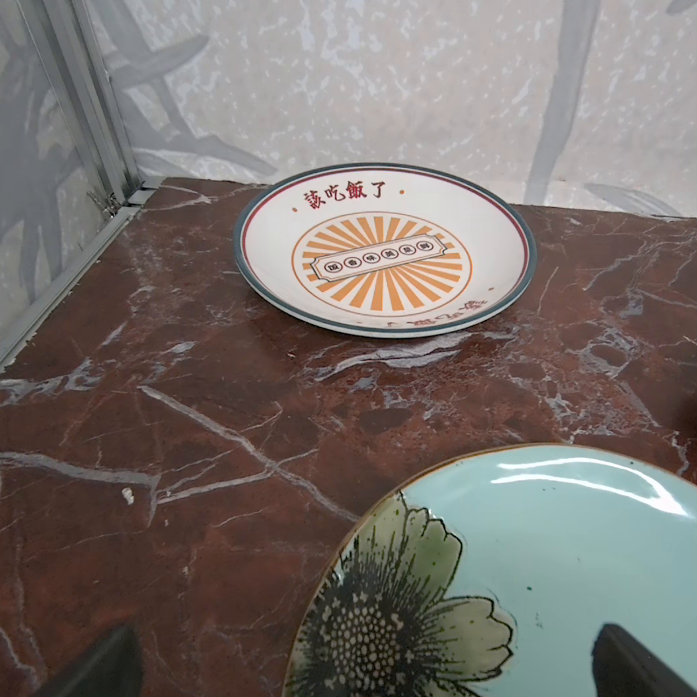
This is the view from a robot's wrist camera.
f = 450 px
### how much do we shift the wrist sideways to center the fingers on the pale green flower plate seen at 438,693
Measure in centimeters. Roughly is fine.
right 2 centimeters

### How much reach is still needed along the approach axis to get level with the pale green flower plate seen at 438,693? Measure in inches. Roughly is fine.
approx. 1 inch

